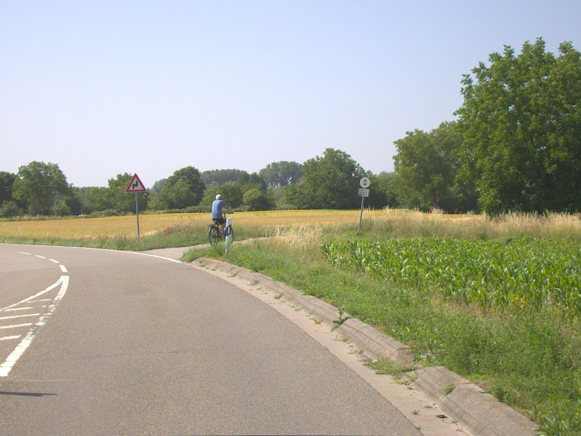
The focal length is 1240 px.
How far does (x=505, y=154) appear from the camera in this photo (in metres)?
69.2

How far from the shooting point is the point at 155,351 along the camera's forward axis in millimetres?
12465

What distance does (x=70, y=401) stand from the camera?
9.31m

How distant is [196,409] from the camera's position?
9057 mm

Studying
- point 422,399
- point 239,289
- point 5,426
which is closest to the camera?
point 5,426

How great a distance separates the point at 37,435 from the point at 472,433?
2.85 metres

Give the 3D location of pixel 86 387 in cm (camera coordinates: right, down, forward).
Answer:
(-164, 135, 1000)

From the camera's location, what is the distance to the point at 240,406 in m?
9.08

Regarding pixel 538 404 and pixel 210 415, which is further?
pixel 210 415

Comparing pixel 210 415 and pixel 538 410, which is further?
pixel 210 415

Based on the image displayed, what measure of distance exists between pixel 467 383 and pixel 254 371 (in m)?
2.39

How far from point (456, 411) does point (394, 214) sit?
4315 cm

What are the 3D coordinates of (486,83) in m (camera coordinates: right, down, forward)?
(11.34, -7.73, 72.20)

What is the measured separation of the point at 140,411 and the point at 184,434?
37.4 inches

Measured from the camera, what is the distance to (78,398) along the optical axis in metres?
9.51

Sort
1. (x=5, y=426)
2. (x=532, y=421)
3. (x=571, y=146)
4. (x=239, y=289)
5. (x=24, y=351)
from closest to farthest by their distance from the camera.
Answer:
(x=532, y=421) → (x=5, y=426) → (x=24, y=351) → (x=239, y=289) → (x=571, y=146)

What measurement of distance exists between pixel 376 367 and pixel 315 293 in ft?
22.2

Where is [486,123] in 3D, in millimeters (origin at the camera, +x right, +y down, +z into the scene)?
(11152, -5334, 70840)

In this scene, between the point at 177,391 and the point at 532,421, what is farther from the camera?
the point at 177,391

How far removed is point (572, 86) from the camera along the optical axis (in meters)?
67.2

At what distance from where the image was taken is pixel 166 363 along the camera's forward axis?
11470 mm

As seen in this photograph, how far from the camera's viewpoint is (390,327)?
13.5 meters

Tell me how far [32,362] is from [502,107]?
62.2 meters
